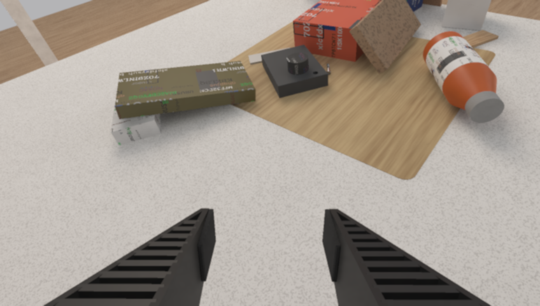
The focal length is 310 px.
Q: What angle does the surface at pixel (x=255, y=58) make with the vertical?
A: 88 deg.
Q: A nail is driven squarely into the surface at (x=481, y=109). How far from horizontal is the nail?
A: 0 deg.
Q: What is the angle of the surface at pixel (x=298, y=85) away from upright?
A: 1 deg.
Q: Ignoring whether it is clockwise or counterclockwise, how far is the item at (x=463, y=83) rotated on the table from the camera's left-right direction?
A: 86 deg.
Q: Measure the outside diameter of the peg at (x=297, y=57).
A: 3 cm.
